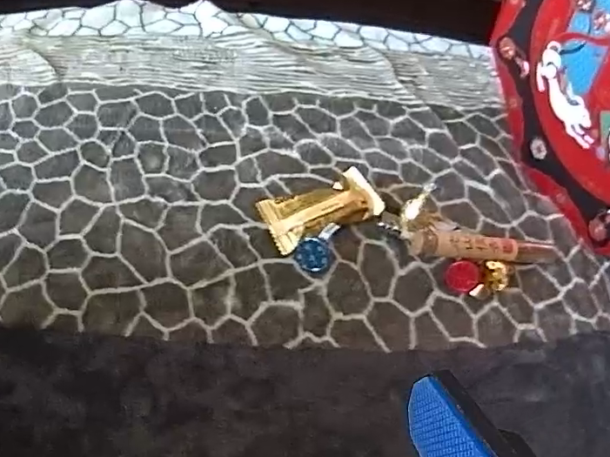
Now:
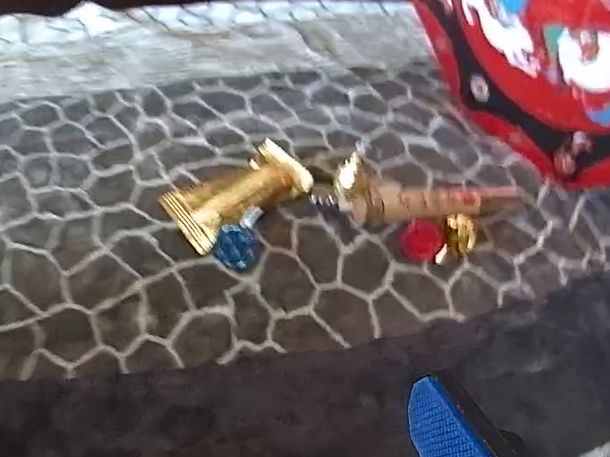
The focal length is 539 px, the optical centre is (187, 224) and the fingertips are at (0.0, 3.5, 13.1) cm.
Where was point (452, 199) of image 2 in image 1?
[494, 246]
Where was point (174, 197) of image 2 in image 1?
[268, 203]
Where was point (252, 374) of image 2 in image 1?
[310, 361]
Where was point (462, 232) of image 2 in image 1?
[497, 275]
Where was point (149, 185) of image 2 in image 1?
[246, 187]
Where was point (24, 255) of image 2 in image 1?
[135, 231]
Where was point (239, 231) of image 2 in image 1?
[318, 242]
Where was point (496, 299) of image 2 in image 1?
[513, 335]
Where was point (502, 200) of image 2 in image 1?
[537, 252]
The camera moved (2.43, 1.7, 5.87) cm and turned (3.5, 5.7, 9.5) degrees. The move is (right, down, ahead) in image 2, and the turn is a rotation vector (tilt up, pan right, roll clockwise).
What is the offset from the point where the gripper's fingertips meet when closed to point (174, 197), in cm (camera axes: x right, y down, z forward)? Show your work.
Same point in image 1: (268, 203)
Lens distortion: small
With the camera's turn undone = (268, 203) rotated by (-3.5, -5.7, -9.5) degrees = (212, 227)
Parallax in x = 212 - 174 = 38 px
Pixels from centre = 212 - 187 = 25 px
Depth = (focal length * move right - pixels from centre * move ahead) / parallax = (539 * 2.43 - 25 * 5.87) / 38 = (1309.77 - 146.75) / 38 = 1163.02 / 38 = 30.6 cm
Right of the camera = (x - centre x) * depth / focal length = (174 - 187) * 30.6 / 539 = -0.7 cm
Down from the camera = (y - centre y) * depth / focal length = (197 - 224) * 30.6 / 539 = -1.5 cm
Offset = (right, down, depth) - fingertips = (-0.7, -1.5, 30.6) - (0.0, 3.5, 13.1) = (-0.7, -5.0, 17.5) cm
If I closed now, would that point be between the fingertips? no
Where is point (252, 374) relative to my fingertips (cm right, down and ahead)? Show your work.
Same point in image 1: (310, 361)
Lens distortion: too large to triangulate
Estimated depth ≈ 23.8 cm
Right of the camera ≈ 3.0 cm
Down from the camera ≈ 6.9 cm
Offset = (right, down, depth) - fingertips = (3.0, 6.9, 23.8) - (0.0, 3.5, 13.1) = (3.0, 3.4, 10.7) cm
If I closed now, would that point be between the fingertips? no
